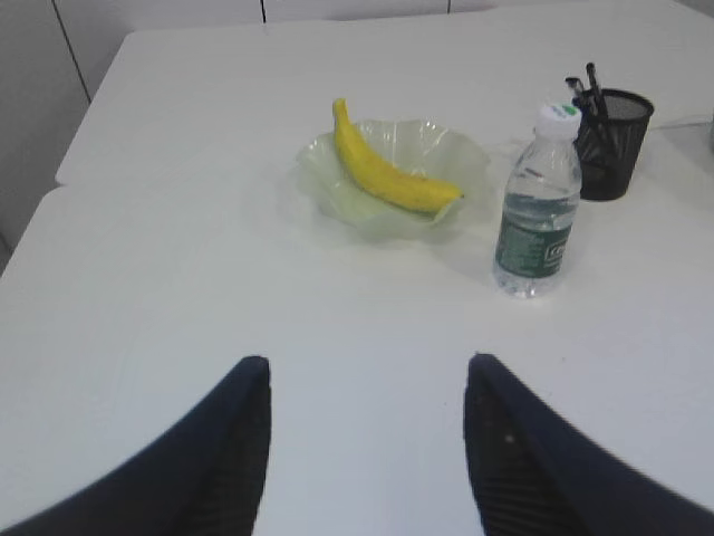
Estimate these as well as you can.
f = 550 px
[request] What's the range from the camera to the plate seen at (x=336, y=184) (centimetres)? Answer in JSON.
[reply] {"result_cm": 65.2}
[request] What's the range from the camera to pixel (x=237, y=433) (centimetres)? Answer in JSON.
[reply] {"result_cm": 9.3}
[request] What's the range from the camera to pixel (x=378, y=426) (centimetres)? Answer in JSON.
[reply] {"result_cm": 41.3}
